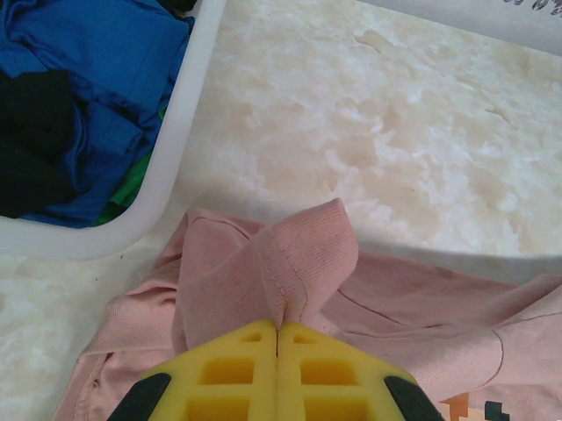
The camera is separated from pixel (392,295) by 267 mm.
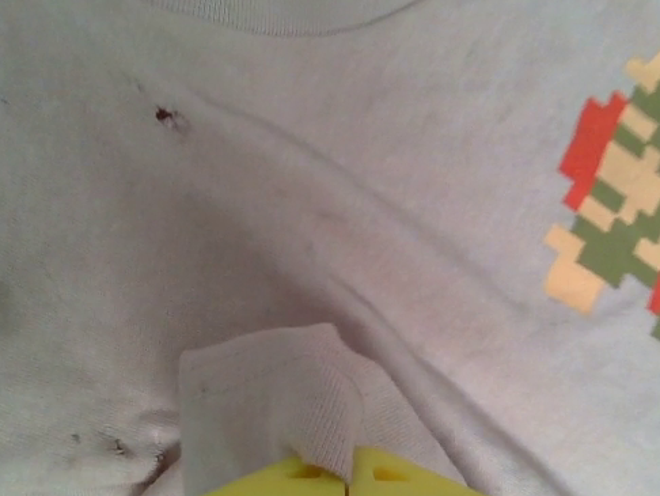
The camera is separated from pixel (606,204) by 174 mm.
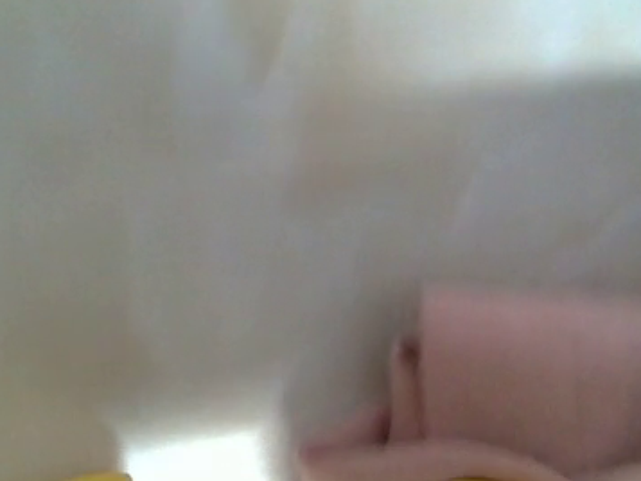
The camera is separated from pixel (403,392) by 112 mm.
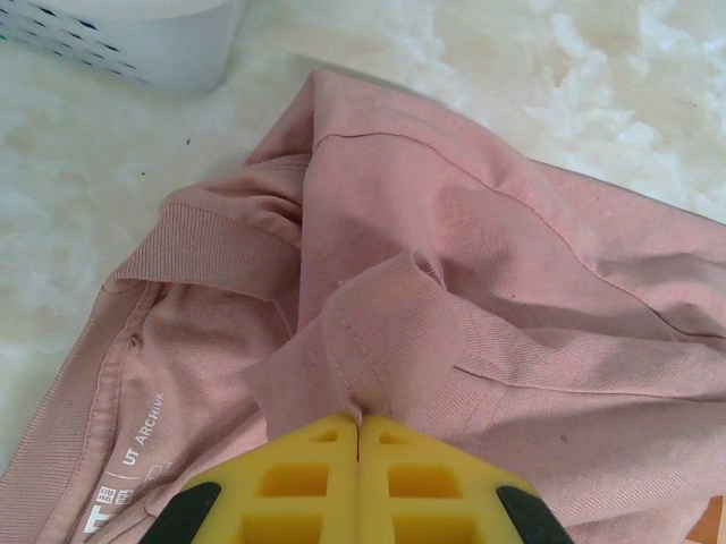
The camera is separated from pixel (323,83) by 176 mm.
